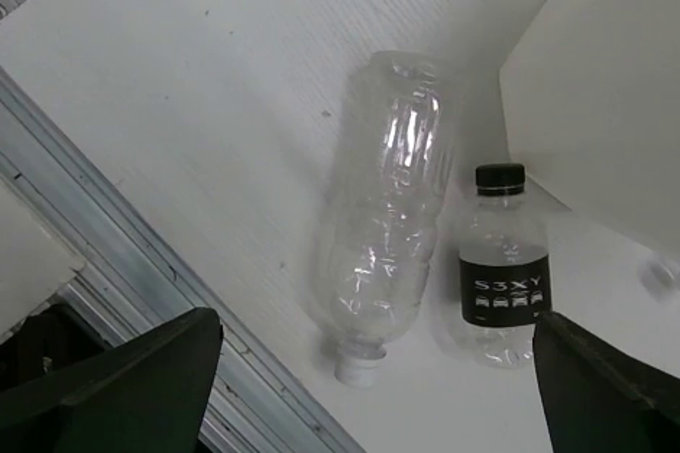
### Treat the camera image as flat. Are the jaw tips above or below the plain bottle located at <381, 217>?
In the camera image, the jaw tips are below the plain bottle located at <381, 217>.

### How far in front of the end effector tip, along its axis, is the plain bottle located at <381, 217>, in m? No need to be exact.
About 0.19 m along the axis.

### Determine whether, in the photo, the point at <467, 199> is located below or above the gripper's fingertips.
In the photo, the point at <467, 199> is above the gripper's fingertips.

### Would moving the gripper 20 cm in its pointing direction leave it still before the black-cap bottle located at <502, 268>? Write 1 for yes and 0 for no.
0

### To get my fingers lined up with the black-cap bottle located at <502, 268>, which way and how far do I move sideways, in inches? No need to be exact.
Something like 3 in right.

